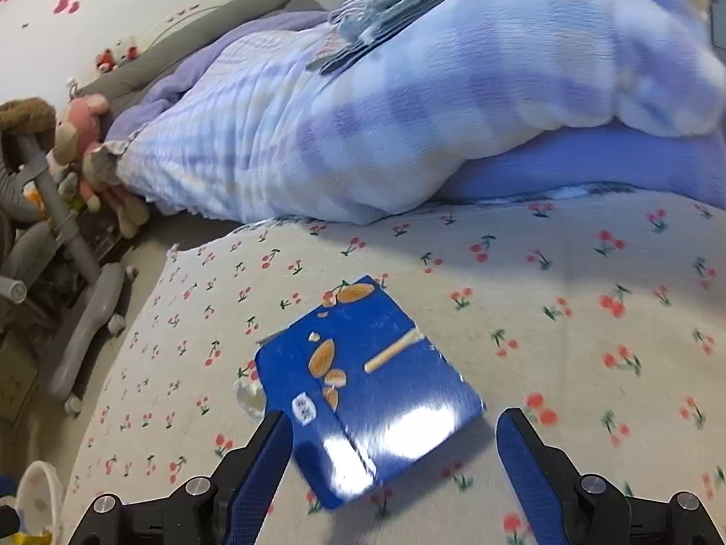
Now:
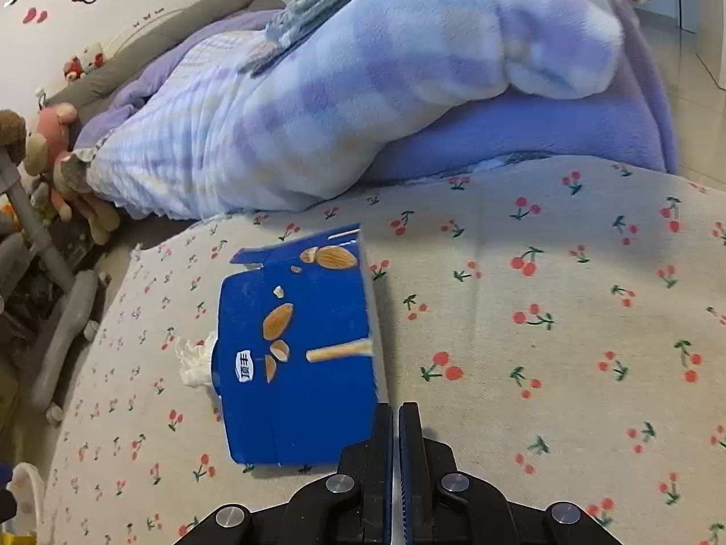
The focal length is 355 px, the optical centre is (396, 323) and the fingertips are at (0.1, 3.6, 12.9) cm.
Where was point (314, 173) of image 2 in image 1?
[390, 187]
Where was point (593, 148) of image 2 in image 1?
[675, 185]
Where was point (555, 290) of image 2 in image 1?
[642, 332]
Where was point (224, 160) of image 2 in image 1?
[282, 163]
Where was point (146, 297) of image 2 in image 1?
[186, 303]
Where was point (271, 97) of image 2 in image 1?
[348, 99]
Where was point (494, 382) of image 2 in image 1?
[586, 426]
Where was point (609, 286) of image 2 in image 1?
[690, 330]
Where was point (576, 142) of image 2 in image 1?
[660, 177]
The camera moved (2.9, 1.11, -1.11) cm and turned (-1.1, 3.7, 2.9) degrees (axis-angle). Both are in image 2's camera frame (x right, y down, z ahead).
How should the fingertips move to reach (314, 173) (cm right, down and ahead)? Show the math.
Same point in image 1: (390, 187)
Lens distortion: too large to triangulate
Depth: about 19.4 cm
Right of the camera: about -4.9 cm
Down from the camera: about -8.9 cm
Offset = (right, down, depth) - fingertips = (-4.9, -8.9, 19.4) - (0.1, 3.6, 12.9) = (-5.0, -12.5, 6.5) cm
Would the fingertips close on that exact spot? no
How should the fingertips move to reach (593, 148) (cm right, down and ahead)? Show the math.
Same point in image 1: (675, 185)
Lens distortion: too large to triangulate
Depth: about 15.0 cm
Right of the camera: about 10.4 cm
Down from the camera: about -9.3 cm
Offset = (right, down, depth) - fingertips = (10.4, -9.3, 15.0) - (0.1, 3.6, 12.9) = (10.3, -12.9, 2.1) cm
Would the fingertips close on that exact spot? no
